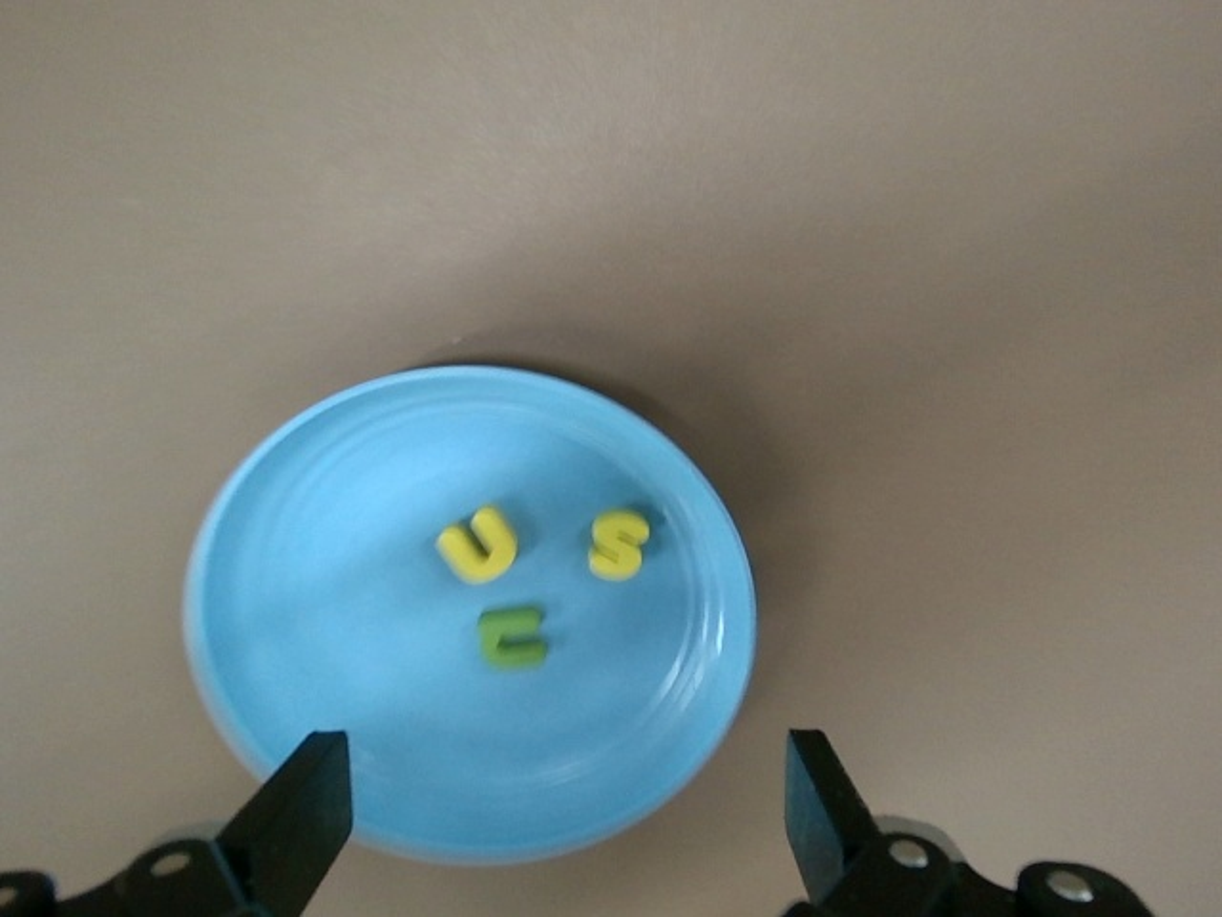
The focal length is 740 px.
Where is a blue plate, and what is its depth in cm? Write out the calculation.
Pixel: (344, 478)
Opposite edges: (237, 470), (710, 755)
Apparent size = √((710 − 237)² + (755 − 470)²) = 552 px
Actual size ≈ 19.7 cm
Distance = focal length × actual size ÷ apparent size = 740 × 19.7 ÷ 552 = 26.4 cm
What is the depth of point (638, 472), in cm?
25.8
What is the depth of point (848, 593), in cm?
29.4
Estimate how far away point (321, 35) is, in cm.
22.2
